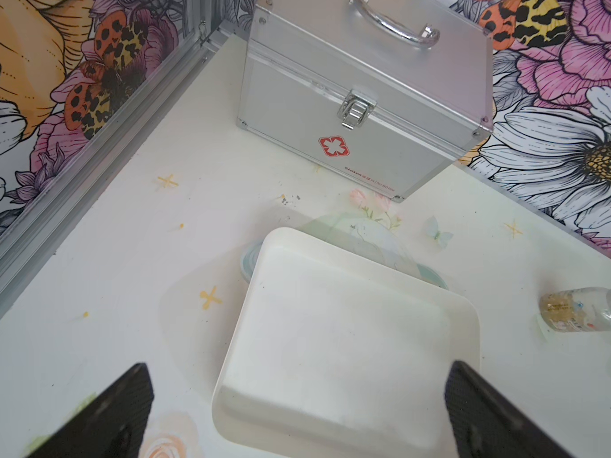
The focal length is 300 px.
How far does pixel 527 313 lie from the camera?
1.406 feet

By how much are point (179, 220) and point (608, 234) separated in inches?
26.87

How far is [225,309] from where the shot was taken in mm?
316

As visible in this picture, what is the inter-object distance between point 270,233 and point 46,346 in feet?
0.73

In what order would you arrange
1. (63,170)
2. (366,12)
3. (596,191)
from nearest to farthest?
(366,12) < (63,170) < (596,191)

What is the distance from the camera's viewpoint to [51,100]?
0.945 ft

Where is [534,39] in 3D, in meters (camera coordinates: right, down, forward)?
(0.267, -0.207, 0.339)

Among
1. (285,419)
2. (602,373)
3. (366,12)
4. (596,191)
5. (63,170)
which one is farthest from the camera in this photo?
(596,191)

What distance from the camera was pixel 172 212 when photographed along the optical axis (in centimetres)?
33.1

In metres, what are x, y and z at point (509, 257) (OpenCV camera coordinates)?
(0.302, 0.038, 0.451)

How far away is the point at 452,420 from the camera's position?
0.319 feet

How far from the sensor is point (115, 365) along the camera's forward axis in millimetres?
276

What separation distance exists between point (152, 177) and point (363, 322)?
28.6 centimetres

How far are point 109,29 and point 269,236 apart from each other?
0.27 meters

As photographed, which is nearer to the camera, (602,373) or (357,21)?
(357,21)

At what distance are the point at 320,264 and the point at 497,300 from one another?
26.0cm

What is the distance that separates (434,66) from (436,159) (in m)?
0.09

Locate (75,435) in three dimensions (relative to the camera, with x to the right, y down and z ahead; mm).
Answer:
(-51, 43, 69)

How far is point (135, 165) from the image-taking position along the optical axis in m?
0.34

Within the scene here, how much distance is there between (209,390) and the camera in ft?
0.95

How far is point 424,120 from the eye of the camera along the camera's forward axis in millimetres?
297

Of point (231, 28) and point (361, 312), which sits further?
point (231, 28)
